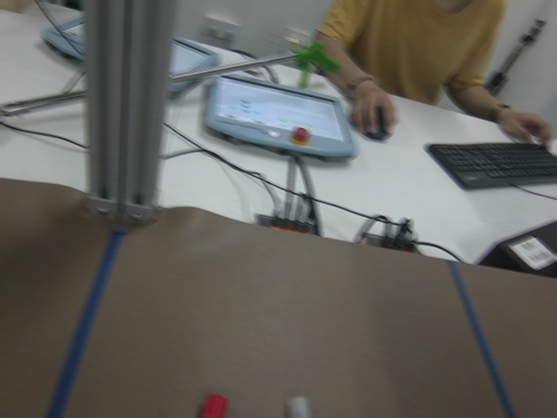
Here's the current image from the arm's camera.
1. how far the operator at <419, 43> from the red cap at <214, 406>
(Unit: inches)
~44.0 inches
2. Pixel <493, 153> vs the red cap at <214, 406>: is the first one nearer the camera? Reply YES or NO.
NO.
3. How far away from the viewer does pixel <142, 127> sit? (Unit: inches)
Maybe 13.7 inches.
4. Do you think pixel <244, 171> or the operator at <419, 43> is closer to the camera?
Pixel <244, 171> is closest.
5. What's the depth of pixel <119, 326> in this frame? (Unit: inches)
Estimated at 13.4 inches.
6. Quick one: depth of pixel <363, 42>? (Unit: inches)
Its depth is about 45.6 inches.
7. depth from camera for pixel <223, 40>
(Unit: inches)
86.7 inches.
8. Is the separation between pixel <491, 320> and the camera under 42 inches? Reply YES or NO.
YES.
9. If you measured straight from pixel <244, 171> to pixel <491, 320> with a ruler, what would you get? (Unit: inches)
Roughly 16.9 inches in a straight line.
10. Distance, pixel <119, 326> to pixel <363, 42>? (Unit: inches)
About 42.1 inches apart.
